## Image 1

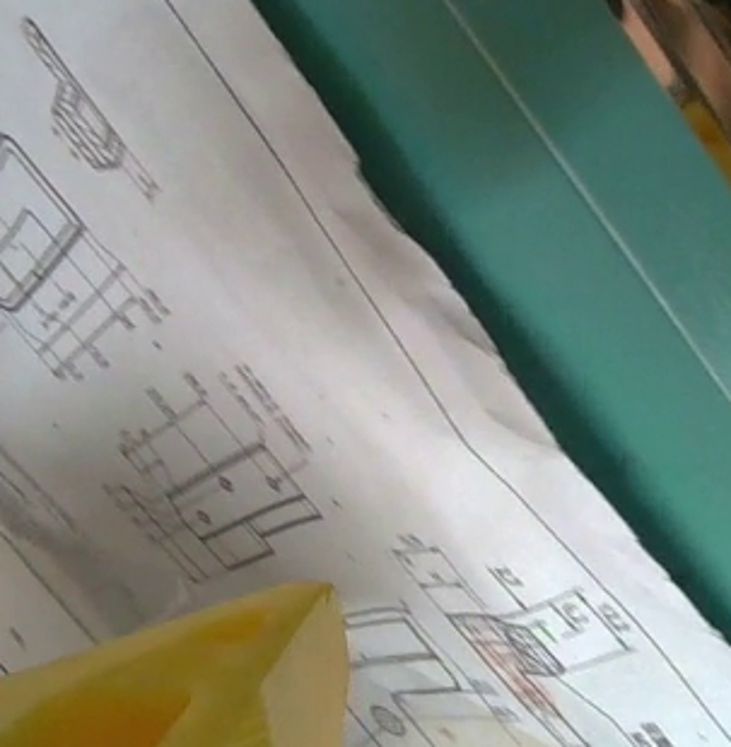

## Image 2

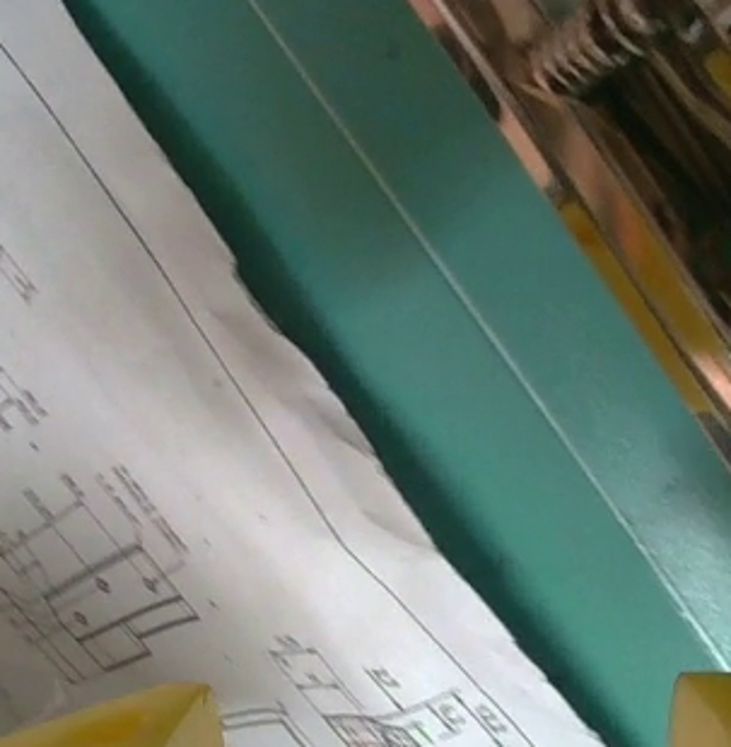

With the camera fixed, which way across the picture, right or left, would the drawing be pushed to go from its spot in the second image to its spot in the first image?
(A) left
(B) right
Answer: B
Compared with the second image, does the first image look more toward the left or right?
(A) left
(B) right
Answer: A
